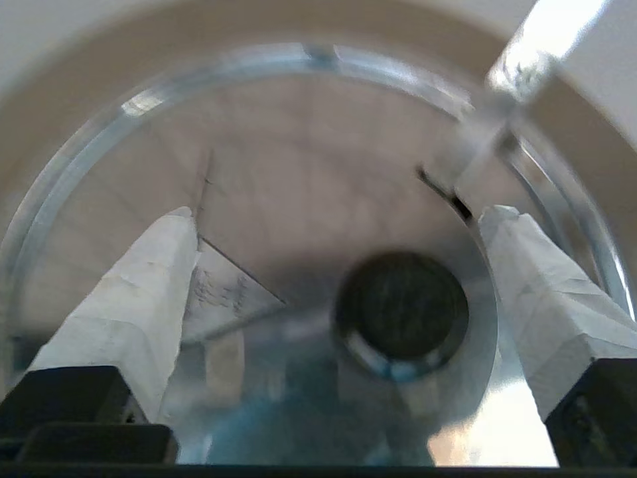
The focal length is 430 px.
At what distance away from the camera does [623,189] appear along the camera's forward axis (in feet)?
0.622

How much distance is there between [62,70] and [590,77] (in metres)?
0.245

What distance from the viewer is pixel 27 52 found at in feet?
0.631

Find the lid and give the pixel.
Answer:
(308,166)

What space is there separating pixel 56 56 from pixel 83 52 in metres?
0.013

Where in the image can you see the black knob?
(401, 306)

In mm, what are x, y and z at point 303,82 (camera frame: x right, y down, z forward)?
(-7, -71, 197)

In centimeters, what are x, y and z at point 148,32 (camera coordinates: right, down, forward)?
(-7.9, -9.6, 19.7)

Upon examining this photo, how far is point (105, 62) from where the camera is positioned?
0.190m

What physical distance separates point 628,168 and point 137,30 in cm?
23.0

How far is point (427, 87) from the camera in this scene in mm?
199

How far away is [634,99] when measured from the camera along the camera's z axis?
207 mm

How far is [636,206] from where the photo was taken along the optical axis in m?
0.187

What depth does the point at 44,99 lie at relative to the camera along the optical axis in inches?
7.19

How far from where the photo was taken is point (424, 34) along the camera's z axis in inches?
8.17

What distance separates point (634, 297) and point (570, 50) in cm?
12.1

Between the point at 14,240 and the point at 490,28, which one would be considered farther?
the point at 490,28
